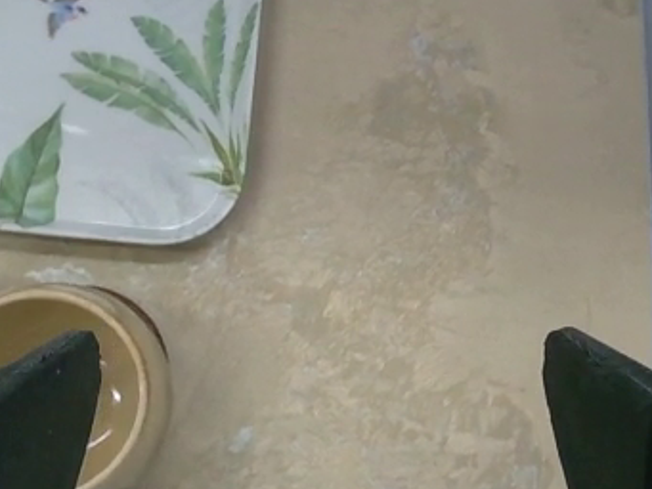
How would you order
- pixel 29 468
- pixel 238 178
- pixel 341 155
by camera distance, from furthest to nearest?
pixel 341 155
pixel 238 178
pixel 29 468

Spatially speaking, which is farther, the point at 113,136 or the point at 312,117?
the point at 312,117

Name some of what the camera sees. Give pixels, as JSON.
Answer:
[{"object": "tan cup", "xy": [121, 417]}]

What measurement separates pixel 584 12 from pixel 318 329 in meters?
0.277

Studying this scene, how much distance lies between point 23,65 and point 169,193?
4.15 inches

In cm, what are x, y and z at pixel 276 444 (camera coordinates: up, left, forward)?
(-10.7, 2.7, 40.0)

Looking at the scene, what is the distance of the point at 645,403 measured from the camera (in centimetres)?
10.3

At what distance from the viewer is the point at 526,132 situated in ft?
1.538

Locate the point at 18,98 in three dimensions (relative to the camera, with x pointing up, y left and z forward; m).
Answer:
(0.079, 0.166, 0.406)

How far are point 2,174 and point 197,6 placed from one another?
14.6 cm

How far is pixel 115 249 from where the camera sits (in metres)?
0.406

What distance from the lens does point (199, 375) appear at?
400mm

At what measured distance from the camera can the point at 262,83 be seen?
0.442 m

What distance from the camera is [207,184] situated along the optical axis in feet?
1.376

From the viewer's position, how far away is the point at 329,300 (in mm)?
422

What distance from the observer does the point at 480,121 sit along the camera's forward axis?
1.524 ft

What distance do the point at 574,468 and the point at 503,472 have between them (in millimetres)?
307
